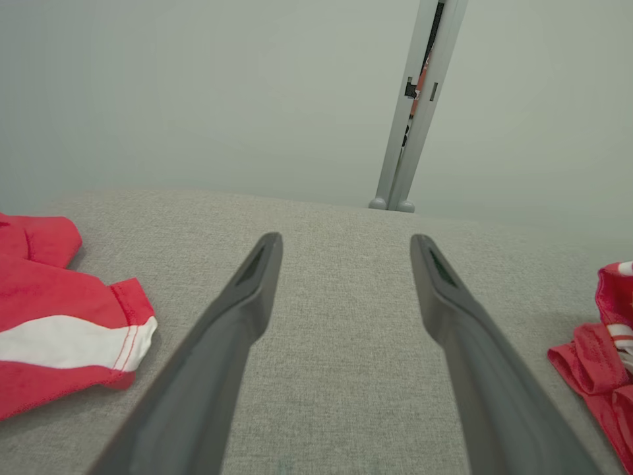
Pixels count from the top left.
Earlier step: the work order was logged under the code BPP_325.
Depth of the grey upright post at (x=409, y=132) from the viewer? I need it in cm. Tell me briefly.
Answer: Somewhere near 65.7 cm.
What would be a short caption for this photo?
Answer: Gripper over a grey fabric surface
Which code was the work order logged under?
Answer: BPP_325
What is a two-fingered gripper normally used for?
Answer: It is used for grasping and moving objects.
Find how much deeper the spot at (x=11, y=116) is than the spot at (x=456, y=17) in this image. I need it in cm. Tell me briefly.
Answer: The spot at (x=11, y=116) is farther by 10.4 cm.
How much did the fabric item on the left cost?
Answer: Can't tell from the photo
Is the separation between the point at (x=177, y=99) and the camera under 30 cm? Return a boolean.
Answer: false
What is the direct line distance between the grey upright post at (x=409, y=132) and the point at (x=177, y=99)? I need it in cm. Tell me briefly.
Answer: approx 46.4 cm
